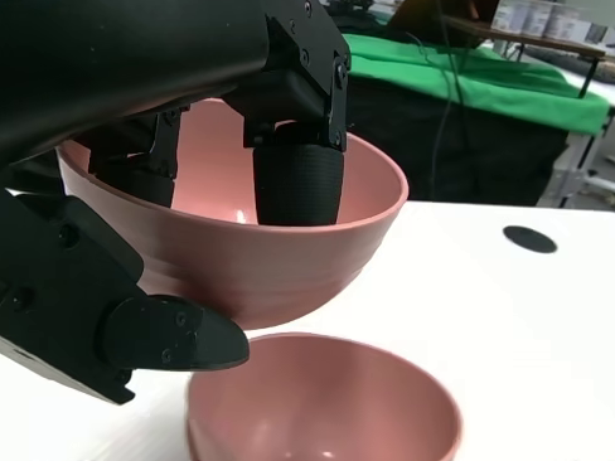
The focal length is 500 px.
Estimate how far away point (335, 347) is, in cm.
26.7
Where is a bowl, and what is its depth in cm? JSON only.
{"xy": [325, 418], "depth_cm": 26.5}
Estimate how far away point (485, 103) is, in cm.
88.1
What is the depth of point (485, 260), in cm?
50.4
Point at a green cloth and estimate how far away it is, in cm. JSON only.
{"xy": [527, 91], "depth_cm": 89.3}
